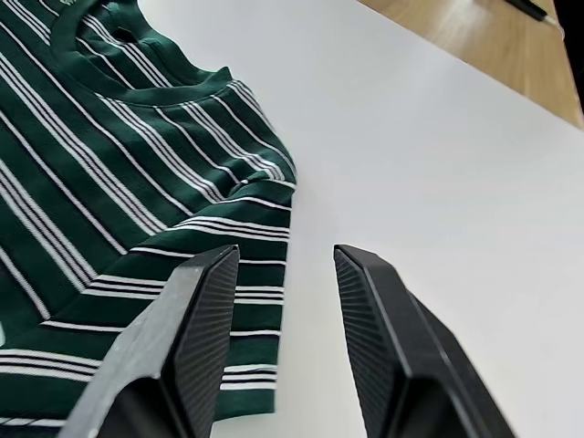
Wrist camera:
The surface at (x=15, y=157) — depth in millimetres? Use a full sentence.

The image puts the surface at (x=15, y=157) at a depth of 144 millimetres.

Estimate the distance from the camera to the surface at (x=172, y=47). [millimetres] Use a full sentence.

In camera coordinates, the surface at (x=172, y=47) has a depth of 211 millimetres.

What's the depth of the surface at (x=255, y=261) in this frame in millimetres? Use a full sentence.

The z-distance from the camera to the surface at (x=255, y=261) is 151 millimetres.

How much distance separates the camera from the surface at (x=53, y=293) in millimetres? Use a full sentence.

Measured from the camera, the surface at (x=53, y=293) is 122 millimetres away.

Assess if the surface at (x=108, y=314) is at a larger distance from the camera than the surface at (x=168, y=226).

no

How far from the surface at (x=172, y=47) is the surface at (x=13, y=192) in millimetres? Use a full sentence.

The direct distance between the surface at (x=13, y=192) and the surface at (x=172, y=47) works out to 150 millimetres.

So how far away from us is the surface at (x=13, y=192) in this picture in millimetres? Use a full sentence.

In this image, the depth of the surface at (x=13, y=192) is roughly 135 millimetres.

